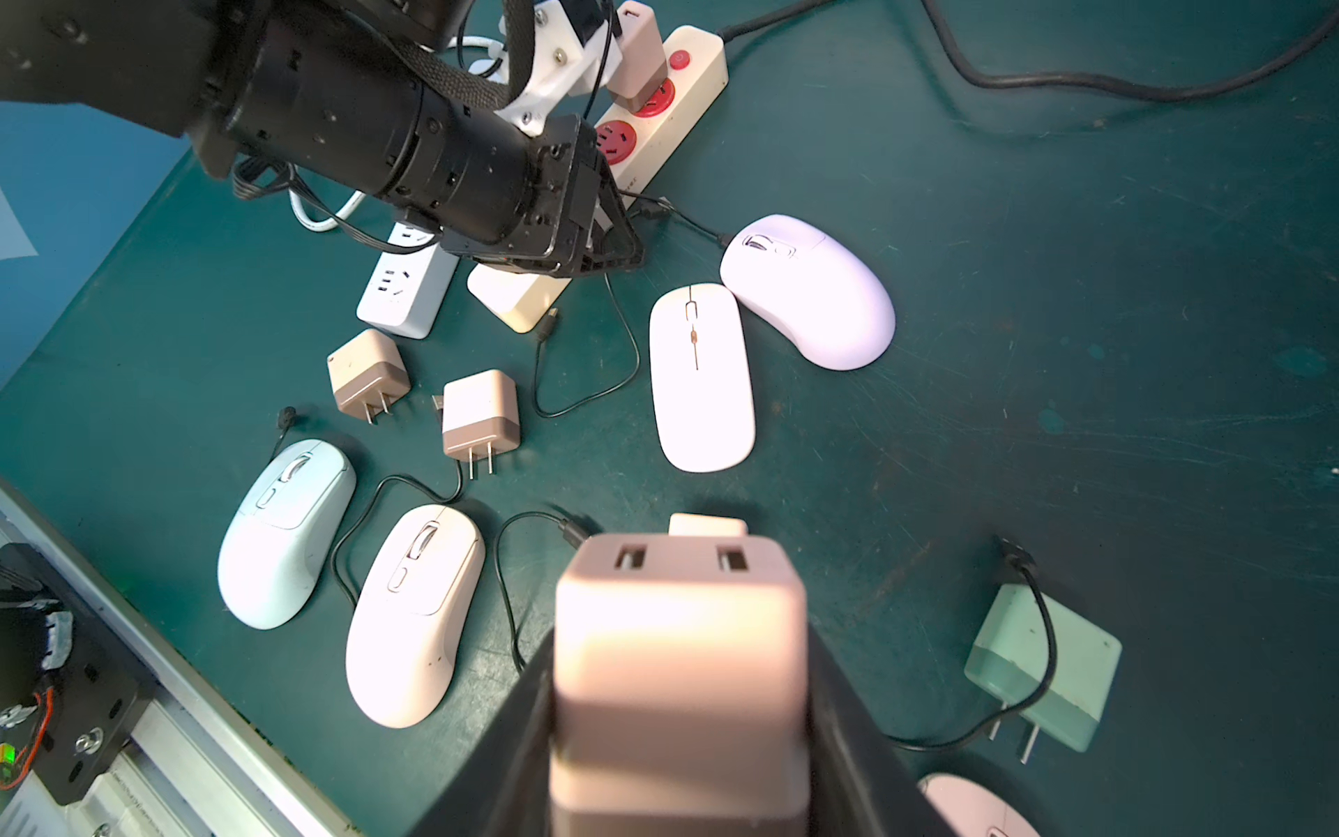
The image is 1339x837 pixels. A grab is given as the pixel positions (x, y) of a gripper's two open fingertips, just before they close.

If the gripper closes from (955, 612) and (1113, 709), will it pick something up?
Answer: Yes

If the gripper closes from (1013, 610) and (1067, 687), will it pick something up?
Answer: No

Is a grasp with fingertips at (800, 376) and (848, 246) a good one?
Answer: Yes

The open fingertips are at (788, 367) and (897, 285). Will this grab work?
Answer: Yes

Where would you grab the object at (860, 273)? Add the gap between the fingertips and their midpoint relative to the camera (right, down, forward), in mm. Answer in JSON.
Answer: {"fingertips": [[637, 332], [769, 364]], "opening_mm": 89, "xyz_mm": [21, -31, 302]}

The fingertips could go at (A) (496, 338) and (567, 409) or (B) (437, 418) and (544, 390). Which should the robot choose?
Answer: B

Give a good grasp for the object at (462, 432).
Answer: [[487, 492], [501, 358]]

